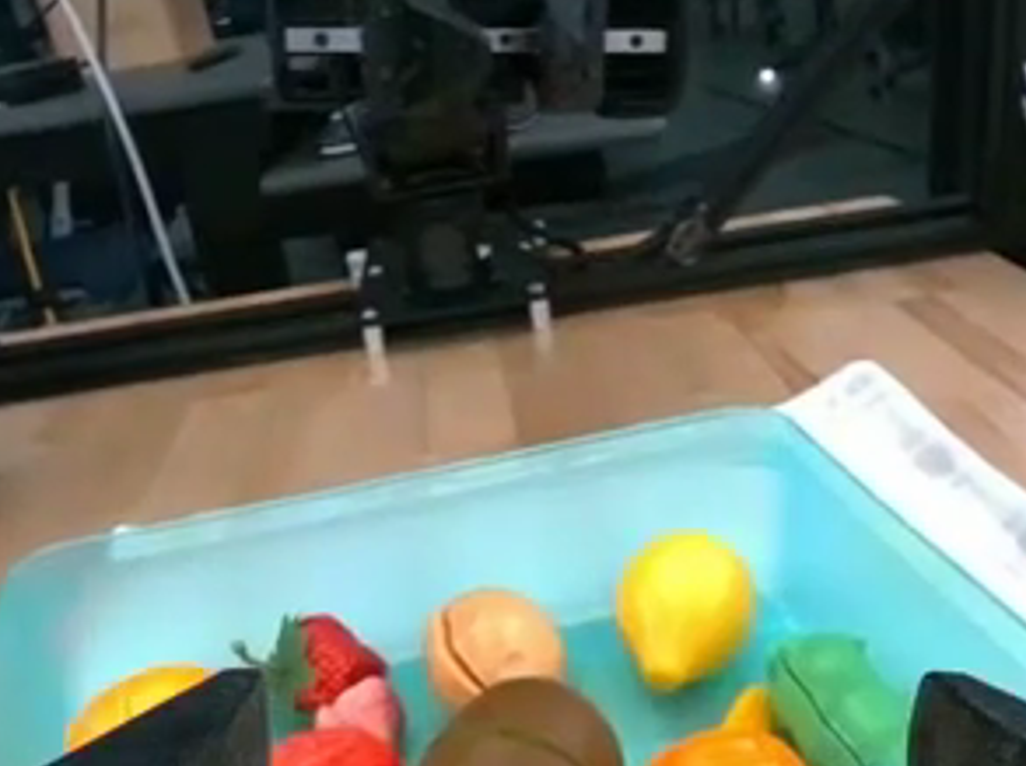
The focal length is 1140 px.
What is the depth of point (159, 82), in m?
1.067
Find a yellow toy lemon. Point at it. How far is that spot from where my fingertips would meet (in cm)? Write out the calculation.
Where the fingertips would meet: pixel (599, 724), depth: about 11.0 cm
Yellow toy lemon: pixel (688, 589), depth: about 34.9 cm
Forward = object depth - fingertip depth = 34.9 - 11.0 = 23.9 cm
Right of the fingertips: about 5.0 cm
Down from the fingertips: about 0.0 cm
Total distance = sqrt(forward^2 + right^2 + down^2) = sqrt(23.9^2 + 5.0^2 + 0.0^2) = 24.4 cm
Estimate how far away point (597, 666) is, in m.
0.378
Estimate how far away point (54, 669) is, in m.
0.351
